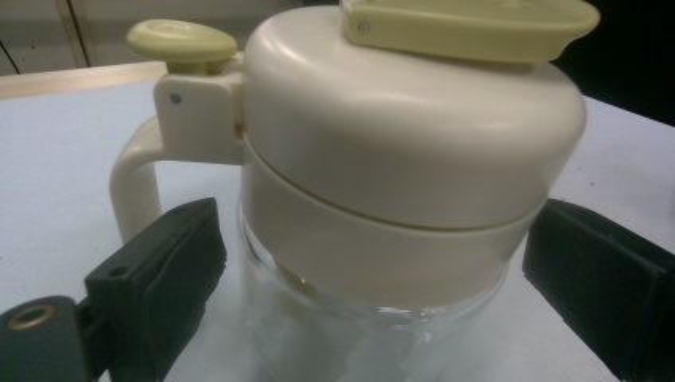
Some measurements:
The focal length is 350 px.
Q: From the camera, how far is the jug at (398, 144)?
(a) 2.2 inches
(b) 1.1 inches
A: (a)
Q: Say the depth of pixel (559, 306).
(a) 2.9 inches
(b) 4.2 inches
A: (a)
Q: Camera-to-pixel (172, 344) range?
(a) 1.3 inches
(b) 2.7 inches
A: (b)
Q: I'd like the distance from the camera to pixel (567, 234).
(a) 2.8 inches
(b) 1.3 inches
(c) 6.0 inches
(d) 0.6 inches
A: (a)
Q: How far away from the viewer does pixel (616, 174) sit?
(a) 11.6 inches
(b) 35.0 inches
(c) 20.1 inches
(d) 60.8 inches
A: (a)
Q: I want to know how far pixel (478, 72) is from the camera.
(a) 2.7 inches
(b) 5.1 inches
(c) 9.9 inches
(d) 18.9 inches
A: (a)
